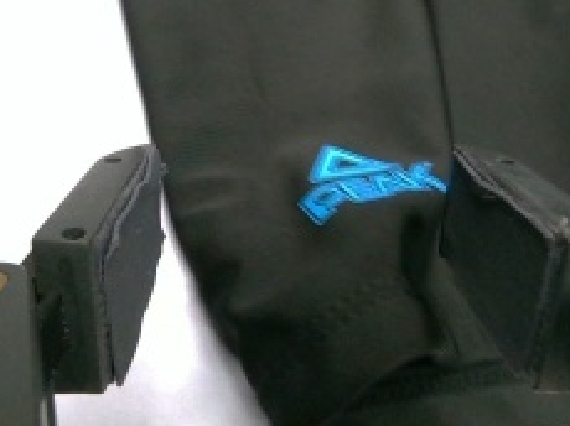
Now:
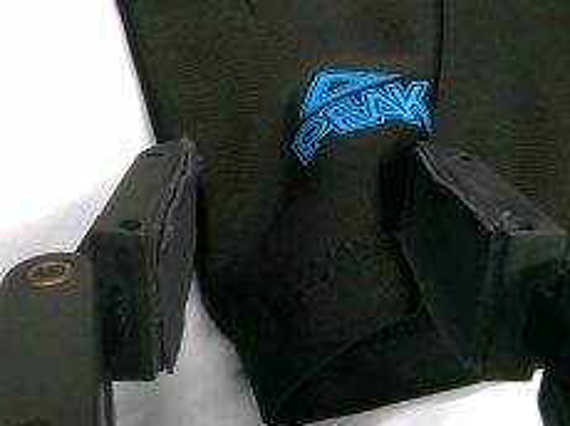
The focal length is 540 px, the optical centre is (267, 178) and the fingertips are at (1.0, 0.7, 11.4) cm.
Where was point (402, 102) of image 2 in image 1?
[409, 180]
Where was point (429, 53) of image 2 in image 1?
[425, 132]
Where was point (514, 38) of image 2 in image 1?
[504, 119]
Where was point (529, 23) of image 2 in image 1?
[518, 106]
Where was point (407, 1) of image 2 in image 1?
[405, 83]
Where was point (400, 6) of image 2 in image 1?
[399, 88]
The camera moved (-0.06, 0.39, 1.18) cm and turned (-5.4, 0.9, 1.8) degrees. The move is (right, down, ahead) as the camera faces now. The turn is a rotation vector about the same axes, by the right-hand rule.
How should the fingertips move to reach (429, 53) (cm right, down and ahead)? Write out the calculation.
Same point in image 1: (425, 132)
Lens distortion: small
Without the rotation = (425, 132) rotated by (5.4, -0.9, -1.8) degrees = (415, 76)
Disparity in y = 76 − 53 = 23 px
Pixels from centre = 76 − 178 = -102 px
Depth = (focal length × move down − pixels from centre × move ahead) ÷ disparity = (540 × 0.39 − (-102) × 1.18) ÷ 23 = (210.6 − (-120.36)) ÷ 23 = 330.96 ÷ 23 = 14.4 cm
Right of the camera = (x − centre x) × depth ÷ focal length = (429 − 267) × 14.4 ÷ 540 = 4.3 cm
Down from the camera = (y − centre y) × depth ÷ focal length = (53 − 178) × 14.4 ÷ 540 = -3.3 cm
From the fingertips = (right, down, depth) − fingertips = (4.3, -3.3, 14.4) − (1.0, 0.7, 11.4) = (3.3, -4.0, 3.0) cm
Between the fingers? no
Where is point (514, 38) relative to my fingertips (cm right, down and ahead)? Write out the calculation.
Same point in image 1: (504, 119)
Lens distortion: small
Without the rotation = (504, 119) rotated by (5.4, -0.9, -1.8) degrees = (495, 60)
Disparity in y = 60 − 38 = 22 px
Pixels from centre = 60 − 178 = -118 px
Depth = (focal length × move down − pixels from centre × move ahead) ÷ disparity = (540 × 0.39 − (-118) × 1.18) ÷ 22 = (210.6 − (-139.24)) ÷ 22 = 349.84 ÷ 22 = 15.9 cm
Right of the camera = (x − centre x) × depth ÷ focal length = (514 − 267) × 15.9 ÷ 540 = 7.3 cm
Down from the camera = (y − centre y) × depth ÷ focal length = (38 − 178) × 15.9 ÷ 540 = -4.1 cm
From the fingertips = (right, down, depth) − fingertips = (7.3, -4.1, 15.9) − (1.0, 0.7, 11.4) = (6.3, -4.8, 4.5) cm
Between the fingers? no
